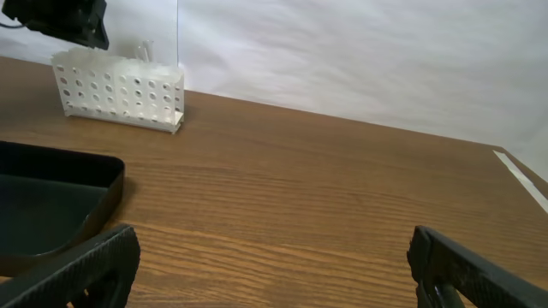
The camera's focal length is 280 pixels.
The distance from the fingertips to the black tray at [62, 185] is 330 mm.
